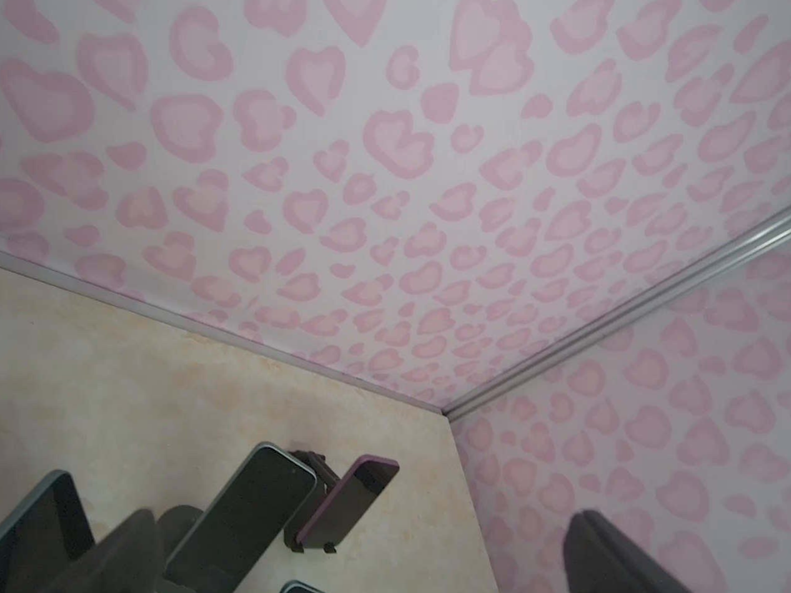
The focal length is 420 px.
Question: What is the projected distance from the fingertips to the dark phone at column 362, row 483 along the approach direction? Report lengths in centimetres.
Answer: 29.6 centimetres

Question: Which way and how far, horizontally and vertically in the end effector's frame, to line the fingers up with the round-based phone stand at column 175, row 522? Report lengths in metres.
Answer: 0.196 metres to the left, then 0.318 metres down

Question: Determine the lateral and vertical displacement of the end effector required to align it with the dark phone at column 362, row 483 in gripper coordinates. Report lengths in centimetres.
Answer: 0.6 centimetres to the right, then 33.0 centimetres down

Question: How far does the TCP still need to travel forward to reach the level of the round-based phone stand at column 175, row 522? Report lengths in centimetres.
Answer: 24.1 centimetres

